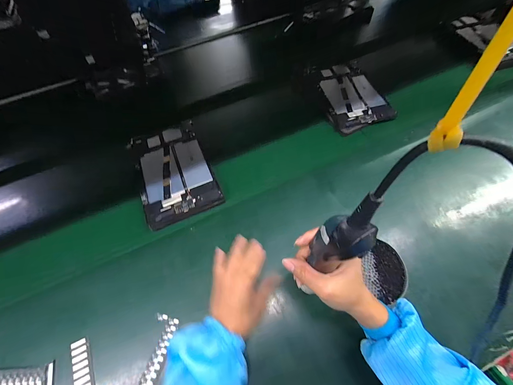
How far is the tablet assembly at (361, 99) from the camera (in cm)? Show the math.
Edge pixels: (339, 64), (361, 128)
True size ≈ 17.5 cm
Size in the image = √((361 − 339)² + (128 − 64)²) = 68 px
Focal length ≈ 230 px
Distance = focal length × true size / size in the image = 230 × 17.5 / 68 = 59.2 cm
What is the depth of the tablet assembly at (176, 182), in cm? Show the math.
Edge pixels: (145, 135), (179, 221)
True size ≈ 20.0 cm
Size in the image = √((179 − 145)² + (221 − 135)²) = 92 px
Distance = focal length × true size / size in the image = 230 × 20.0 / 92 = 50.0 cm
